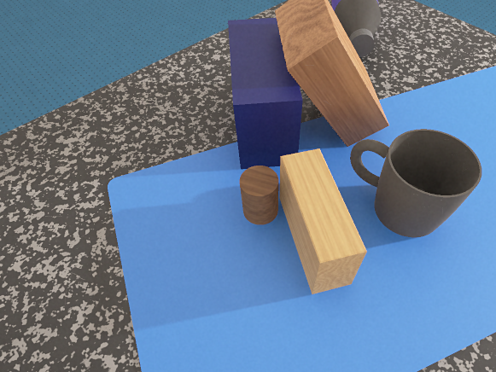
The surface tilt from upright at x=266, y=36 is 90 degrees.
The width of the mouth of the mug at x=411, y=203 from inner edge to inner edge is 6.7 cm.
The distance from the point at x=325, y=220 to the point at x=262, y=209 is 6.7 cm.
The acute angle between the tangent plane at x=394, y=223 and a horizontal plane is 83 degrees.
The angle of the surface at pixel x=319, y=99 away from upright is 0 degrees.
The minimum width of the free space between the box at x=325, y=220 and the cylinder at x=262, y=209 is 0.4 cm.
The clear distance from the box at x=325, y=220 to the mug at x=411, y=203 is 3.4 cm.
